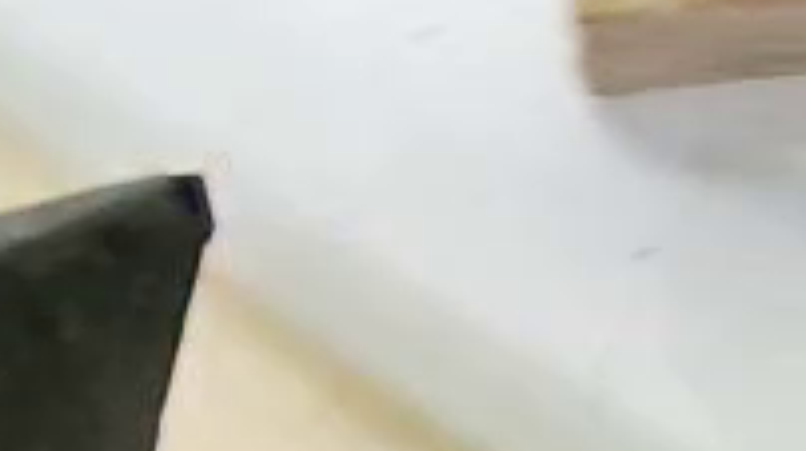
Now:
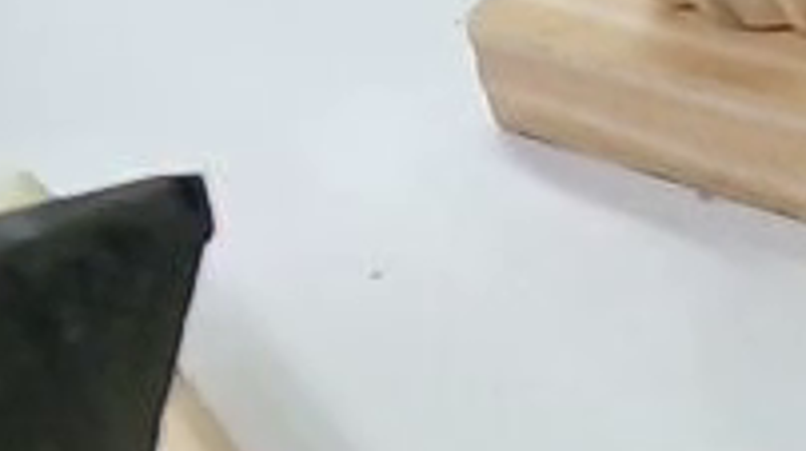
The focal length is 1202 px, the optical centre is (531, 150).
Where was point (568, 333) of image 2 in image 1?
out of view
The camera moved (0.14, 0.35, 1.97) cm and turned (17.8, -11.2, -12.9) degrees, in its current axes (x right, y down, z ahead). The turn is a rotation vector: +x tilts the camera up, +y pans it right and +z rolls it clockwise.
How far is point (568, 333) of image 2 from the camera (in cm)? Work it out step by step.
In image 1: out of view, so can't triangulate
Depth ~ 20.3 cm
